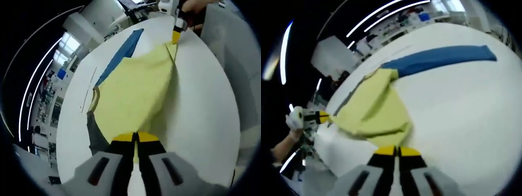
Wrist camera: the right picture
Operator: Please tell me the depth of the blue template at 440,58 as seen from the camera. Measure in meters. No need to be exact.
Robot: 0.18
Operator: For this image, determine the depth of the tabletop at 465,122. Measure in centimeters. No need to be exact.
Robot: 8
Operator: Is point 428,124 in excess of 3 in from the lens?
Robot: Yes
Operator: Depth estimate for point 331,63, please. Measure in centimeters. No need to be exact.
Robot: 200
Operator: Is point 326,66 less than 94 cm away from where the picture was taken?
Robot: No
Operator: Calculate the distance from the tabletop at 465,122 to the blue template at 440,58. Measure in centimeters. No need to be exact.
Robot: 17
